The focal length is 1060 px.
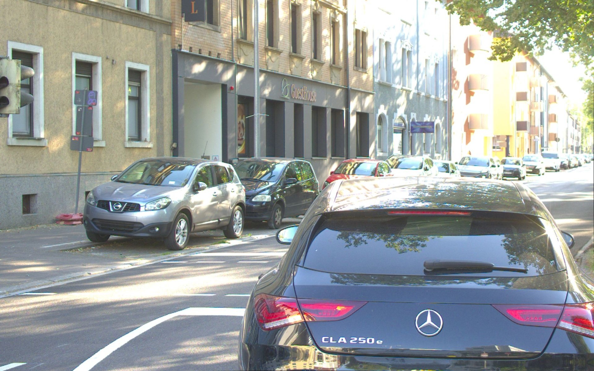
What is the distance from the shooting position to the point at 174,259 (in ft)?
57.2

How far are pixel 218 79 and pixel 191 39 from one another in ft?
6.39

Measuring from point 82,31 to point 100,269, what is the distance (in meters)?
9.77

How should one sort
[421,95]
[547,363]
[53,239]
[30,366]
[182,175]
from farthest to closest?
1. [421,95]
2. [182,175]
3. [53,239]
4. [30,366]
5. [547,363]

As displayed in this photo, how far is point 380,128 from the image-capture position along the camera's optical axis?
47792mm

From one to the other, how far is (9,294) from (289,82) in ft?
80.0

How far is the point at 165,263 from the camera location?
55.9 feet

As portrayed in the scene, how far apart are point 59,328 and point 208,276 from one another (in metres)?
4.44

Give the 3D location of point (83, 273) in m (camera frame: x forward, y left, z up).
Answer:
(15.25, 3.05, -1.31)

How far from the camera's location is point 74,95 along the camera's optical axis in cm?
2376

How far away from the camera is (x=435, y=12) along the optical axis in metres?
61.4

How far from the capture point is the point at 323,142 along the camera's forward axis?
138 ft

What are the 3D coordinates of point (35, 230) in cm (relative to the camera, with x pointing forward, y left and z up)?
(2163, 529, -98)

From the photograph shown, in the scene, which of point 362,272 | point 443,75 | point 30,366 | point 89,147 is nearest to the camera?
point 362,272

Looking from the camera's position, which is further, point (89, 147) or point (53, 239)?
point (89, 147)

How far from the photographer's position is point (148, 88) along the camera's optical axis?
27.5 metres

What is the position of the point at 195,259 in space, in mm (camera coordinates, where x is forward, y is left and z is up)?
(17304, 1633, -1264)

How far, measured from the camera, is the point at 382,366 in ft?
14.2

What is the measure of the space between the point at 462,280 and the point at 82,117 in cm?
2050

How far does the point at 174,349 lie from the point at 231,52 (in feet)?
78.0

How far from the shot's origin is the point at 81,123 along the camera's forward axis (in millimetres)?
24081

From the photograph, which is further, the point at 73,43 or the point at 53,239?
the point at 73,43

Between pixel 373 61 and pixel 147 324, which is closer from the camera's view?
pixel 147 324
